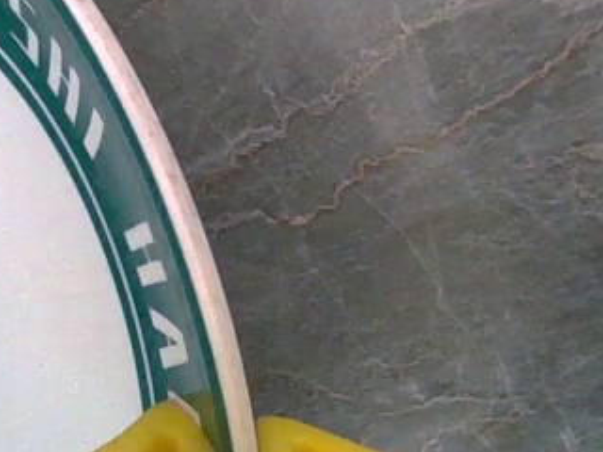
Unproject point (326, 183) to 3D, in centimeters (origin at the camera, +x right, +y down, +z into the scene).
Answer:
(0.4, -0.8, 13.1)

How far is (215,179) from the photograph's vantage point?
13.6cm

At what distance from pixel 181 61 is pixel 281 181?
0.095 ft

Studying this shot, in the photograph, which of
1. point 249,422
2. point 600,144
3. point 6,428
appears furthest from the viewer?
point 6,428

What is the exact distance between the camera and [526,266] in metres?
0.125

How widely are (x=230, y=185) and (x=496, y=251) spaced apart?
0.048m

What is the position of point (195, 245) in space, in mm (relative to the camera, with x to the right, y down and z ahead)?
(-11, 2, 75)

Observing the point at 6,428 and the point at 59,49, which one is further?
the point at 6,428

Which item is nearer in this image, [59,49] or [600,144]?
[59,49]

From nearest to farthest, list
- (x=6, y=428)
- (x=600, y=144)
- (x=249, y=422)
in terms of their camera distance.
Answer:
(x=249, y=422) → (x=600, y=144) → (x=6, y=428)

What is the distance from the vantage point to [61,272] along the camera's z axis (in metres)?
0.119

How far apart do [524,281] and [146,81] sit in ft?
0.250

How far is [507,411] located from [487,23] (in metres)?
0.065

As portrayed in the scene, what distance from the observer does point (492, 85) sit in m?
0.120

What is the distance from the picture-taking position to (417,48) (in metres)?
0.122

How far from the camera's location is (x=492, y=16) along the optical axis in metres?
0.118

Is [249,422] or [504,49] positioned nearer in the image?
[249,422]

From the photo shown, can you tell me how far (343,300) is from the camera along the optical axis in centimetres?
13.4

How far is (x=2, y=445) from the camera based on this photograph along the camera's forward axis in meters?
0.141

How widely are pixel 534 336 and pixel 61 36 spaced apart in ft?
0.291

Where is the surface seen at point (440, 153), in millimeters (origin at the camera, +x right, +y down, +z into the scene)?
(23, -12, 125)

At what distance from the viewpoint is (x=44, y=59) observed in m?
0.095

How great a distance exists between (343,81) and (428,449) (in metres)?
0.067
